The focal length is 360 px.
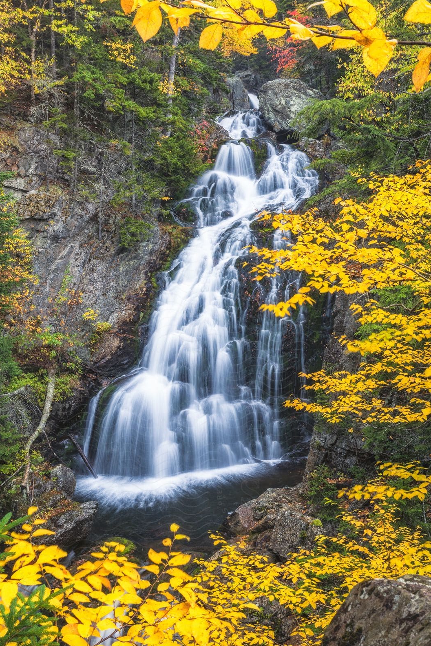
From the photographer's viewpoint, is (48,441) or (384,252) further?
(48,441)

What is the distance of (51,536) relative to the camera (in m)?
6.76

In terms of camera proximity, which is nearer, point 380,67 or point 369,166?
point 380,67

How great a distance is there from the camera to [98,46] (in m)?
13.9

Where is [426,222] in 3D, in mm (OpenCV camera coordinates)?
(2363, -1124, 4168)

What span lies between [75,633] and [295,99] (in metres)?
27.0

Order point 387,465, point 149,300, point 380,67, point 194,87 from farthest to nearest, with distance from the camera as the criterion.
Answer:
point 194,87, point 149,300, point 387,465, point 380,67

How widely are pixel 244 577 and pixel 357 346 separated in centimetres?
291

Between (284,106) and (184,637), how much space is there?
1013 inches

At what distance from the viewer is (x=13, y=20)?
13.3 meters

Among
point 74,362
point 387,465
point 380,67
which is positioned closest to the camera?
point 380,67

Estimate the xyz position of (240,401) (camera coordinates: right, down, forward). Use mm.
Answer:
(841, 2699, 12375)

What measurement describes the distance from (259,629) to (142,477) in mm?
7424

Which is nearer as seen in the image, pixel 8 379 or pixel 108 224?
pixel 8 379

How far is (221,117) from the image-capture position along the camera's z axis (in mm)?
23935

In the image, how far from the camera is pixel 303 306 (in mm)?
13316

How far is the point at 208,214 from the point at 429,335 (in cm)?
1521

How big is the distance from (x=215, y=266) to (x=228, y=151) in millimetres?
8915

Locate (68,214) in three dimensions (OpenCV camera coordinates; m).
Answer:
(-5.45, -4.00, 13.47)

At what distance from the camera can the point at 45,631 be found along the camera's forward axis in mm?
1339

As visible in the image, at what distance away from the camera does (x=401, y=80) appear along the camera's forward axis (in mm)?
9855

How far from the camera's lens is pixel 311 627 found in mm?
3671

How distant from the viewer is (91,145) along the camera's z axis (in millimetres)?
14690
